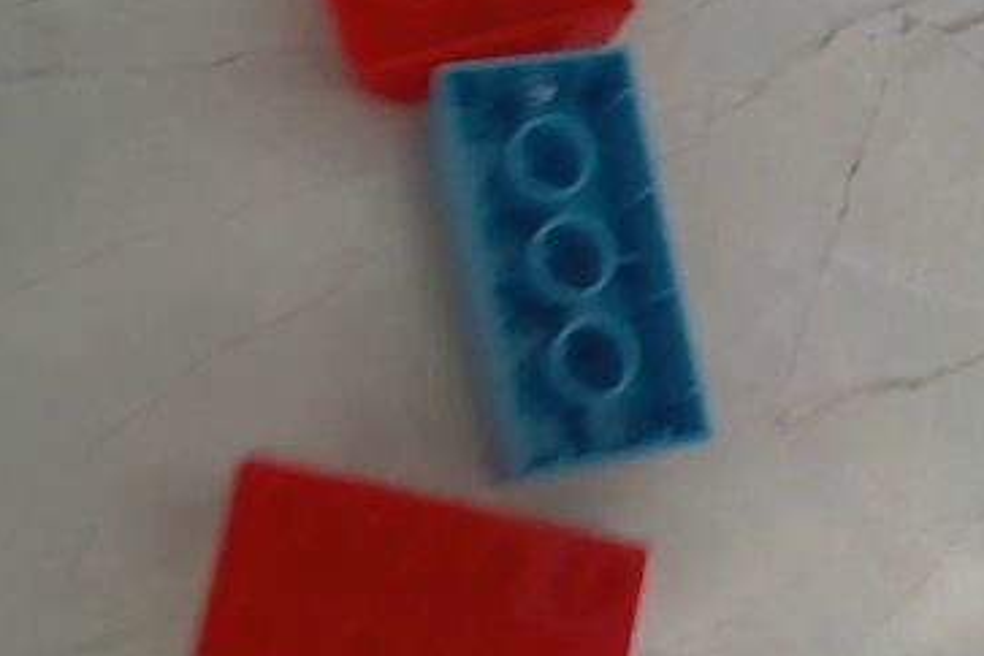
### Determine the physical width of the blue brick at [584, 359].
My estimate is 3.3 centimeters.

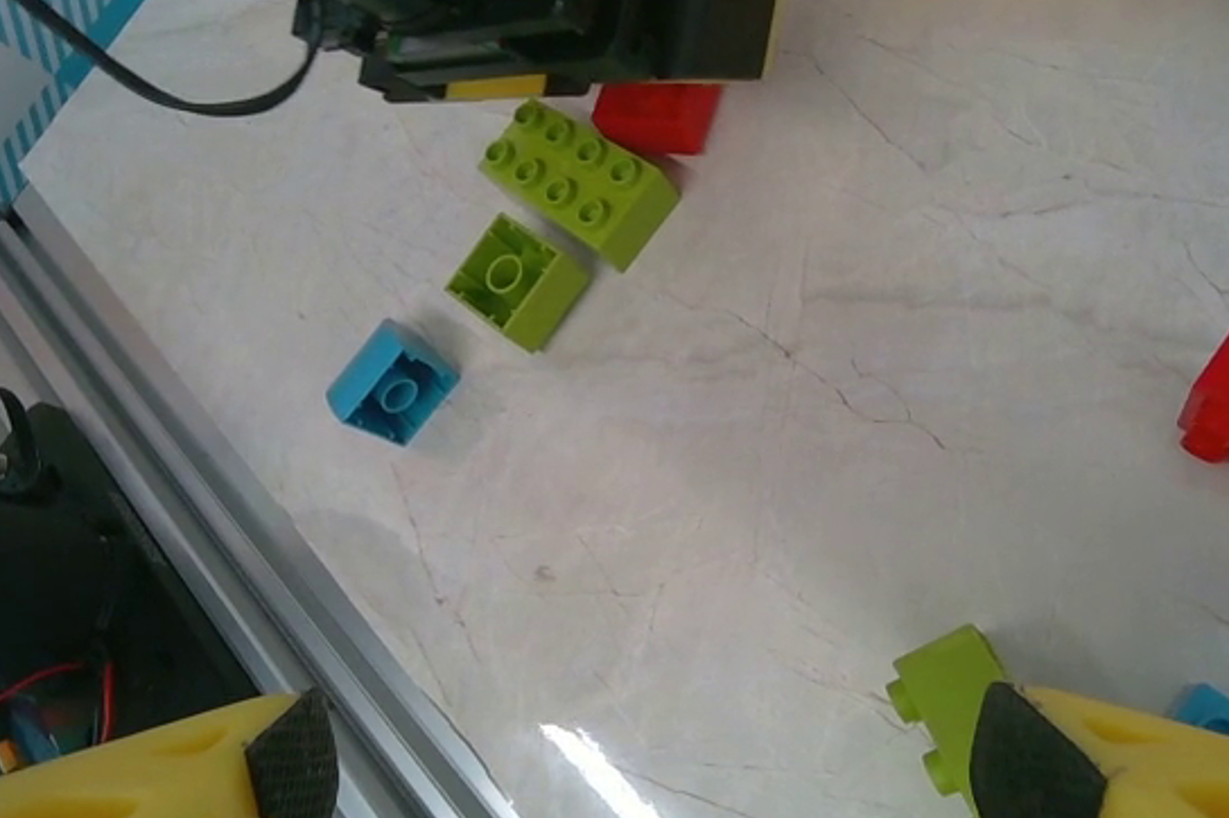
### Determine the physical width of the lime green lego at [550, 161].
My estimate is 3.0 centimeters.

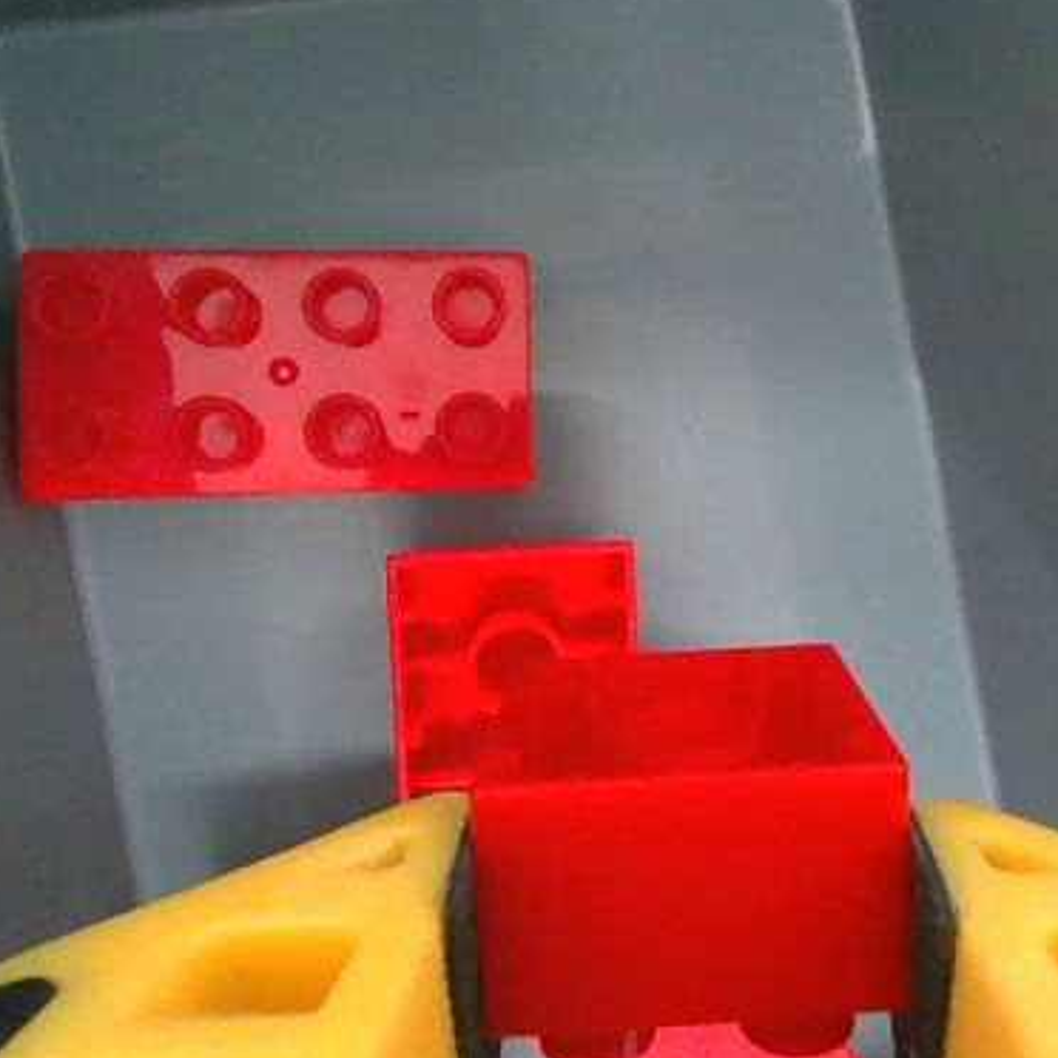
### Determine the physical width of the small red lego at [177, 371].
My estimate is 3.1 centimeters.

